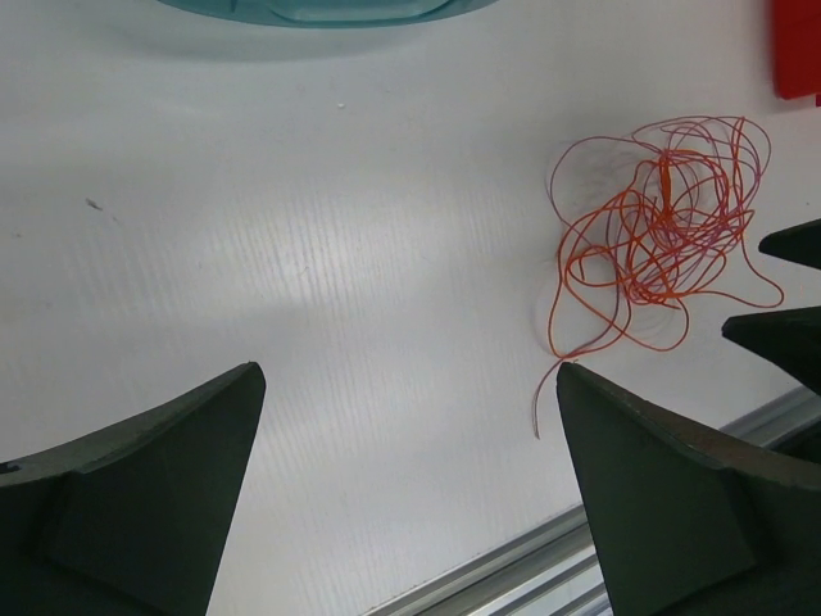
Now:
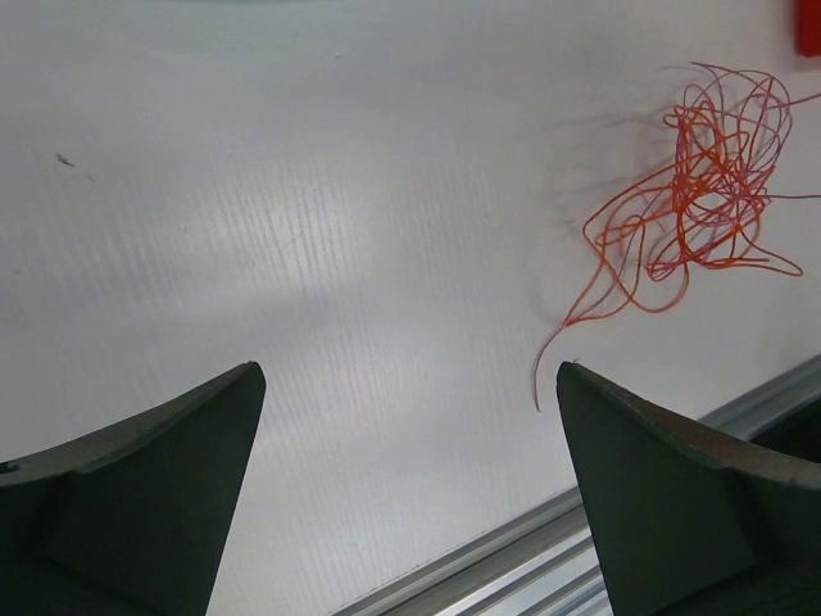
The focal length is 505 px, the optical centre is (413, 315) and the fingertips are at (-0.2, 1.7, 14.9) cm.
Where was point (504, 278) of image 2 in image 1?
[500, 311]
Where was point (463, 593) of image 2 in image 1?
[461, 613]
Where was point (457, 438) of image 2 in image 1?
[455, 462]
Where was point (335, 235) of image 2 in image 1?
[337, 269]
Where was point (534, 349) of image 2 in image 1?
[533, 380]
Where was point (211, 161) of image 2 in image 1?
[224, 203]
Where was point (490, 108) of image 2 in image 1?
[481, 152]
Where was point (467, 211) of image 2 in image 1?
[462, 247]
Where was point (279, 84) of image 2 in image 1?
[287, 133]
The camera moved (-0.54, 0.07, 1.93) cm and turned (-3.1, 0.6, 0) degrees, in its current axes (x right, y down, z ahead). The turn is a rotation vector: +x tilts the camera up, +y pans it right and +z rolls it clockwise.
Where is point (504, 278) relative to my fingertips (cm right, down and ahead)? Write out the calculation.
In image 1: (500, 311)
Lens distortion: small
With the camera's turn undone = (500, 311) rotated by (3.1, -0.6, 0) degrees = (495, 284)
Disparity in x = 495 - 504 = -9 px, too small to triangulate
Depth ≈ 31.6 cm
Right of the camera = (x - centre x) × depth / focal length = (504 - 413) × 31.6 / 505 = 5.7 cm
Down from the camera = (y - centre y) × depth / focal length = (278 - 315) × 31.6 / 505 = -2.3 cm
From the fingertips = (right, down, depth) - fingertips = (5.7, -2.3, 31.6) - (-0.2, 1.7, 14.9) = (5.9, -4.0, 16.7) cm
Would closing now pinch that exact spot? no
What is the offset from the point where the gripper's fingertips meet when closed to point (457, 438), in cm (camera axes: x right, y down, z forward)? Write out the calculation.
In image 1: (455, 462)
Lens distortion: small
With the camera's turn undone = (455, 462) rotated by (3.1, -0.6, 0) degrees = (449, 433)
Disparity in x = 449 - 457 = -8 px, too small to triangulate
Depth ≈ 32.0 cm
Right of the camera = (x - centre x) × depth / focal length = (457 - 413) × 32.0 / 505 = 2.8 cm
Down from the camera = (y - centre y) × depth / focal length = (438 - 315) × 32.0 / 505 = 7.8 cm
From the fingertips = (right, down, depth) - fingertips = (2.8, 7.8, 32.0) - (-0.2, 1.7, 14.9) = (3.0, 6.1, 17.1) cm
Would closing now pinch that exact spot? no
